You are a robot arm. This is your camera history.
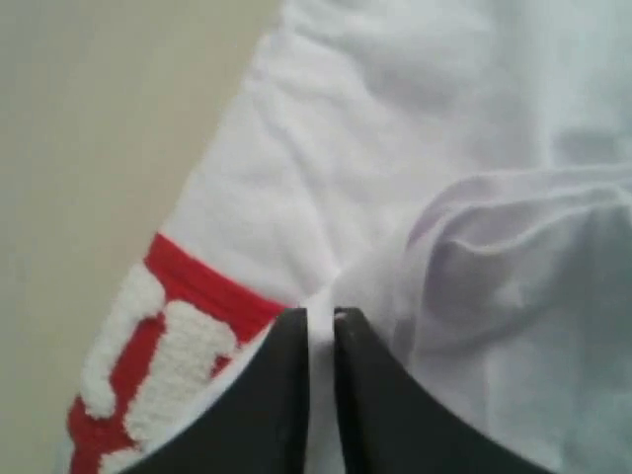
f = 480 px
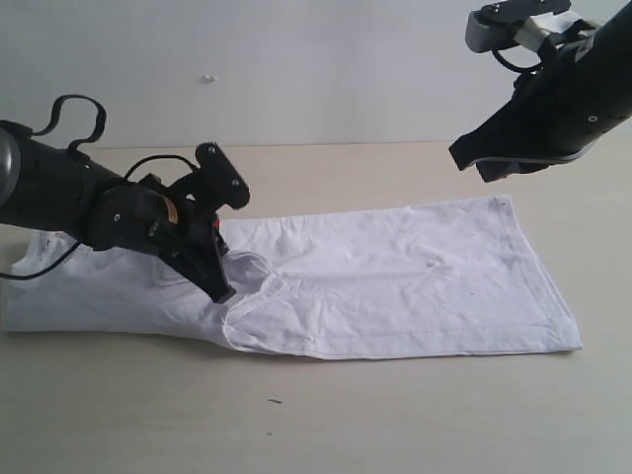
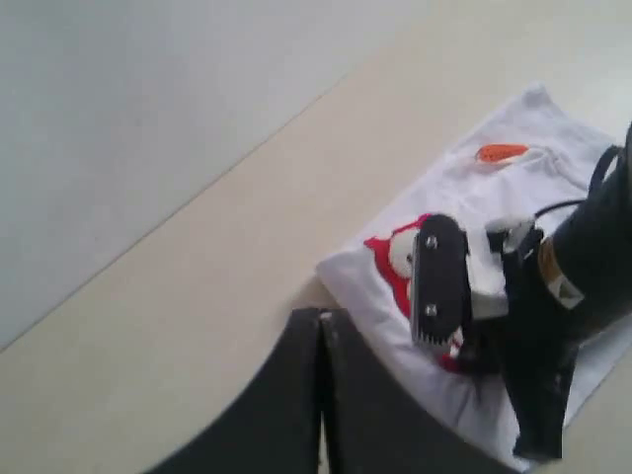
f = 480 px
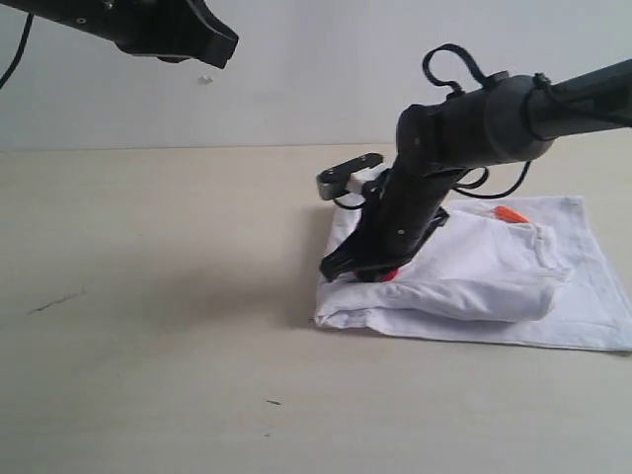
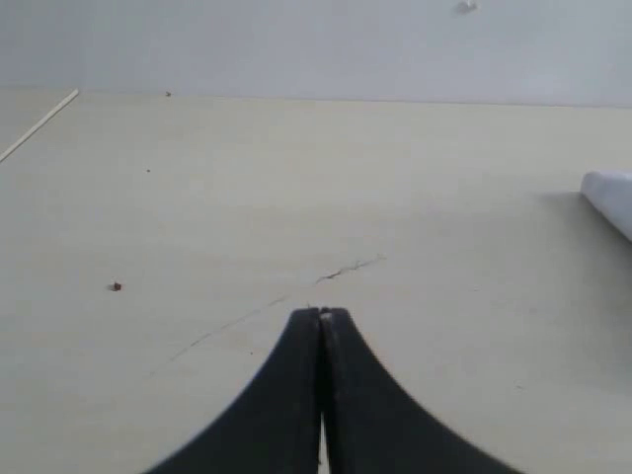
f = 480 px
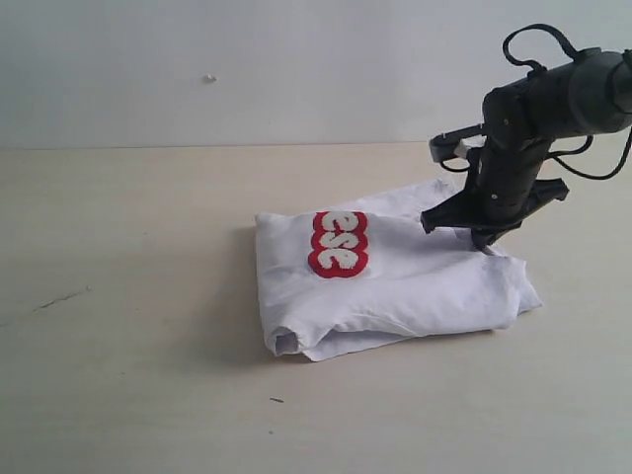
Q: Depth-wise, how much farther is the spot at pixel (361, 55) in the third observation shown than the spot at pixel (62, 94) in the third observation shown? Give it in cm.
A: about 26.6 centimetres
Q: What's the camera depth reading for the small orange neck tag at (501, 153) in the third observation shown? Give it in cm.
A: about 52.5 centimetres
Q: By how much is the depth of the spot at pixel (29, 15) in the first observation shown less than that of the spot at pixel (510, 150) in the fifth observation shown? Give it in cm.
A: 29.5 centimetres
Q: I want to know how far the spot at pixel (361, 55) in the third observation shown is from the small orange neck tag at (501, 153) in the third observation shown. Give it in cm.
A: about 22.6 centimetres
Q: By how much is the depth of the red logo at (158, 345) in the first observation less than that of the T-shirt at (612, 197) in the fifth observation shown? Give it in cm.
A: 27.7 centimetres
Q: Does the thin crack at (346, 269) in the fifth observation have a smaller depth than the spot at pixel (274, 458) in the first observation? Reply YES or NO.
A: NO
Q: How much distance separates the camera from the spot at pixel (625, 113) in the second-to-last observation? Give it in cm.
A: about 64.0 centimetres
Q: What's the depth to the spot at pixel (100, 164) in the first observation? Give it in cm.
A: about 22.4 centimetres
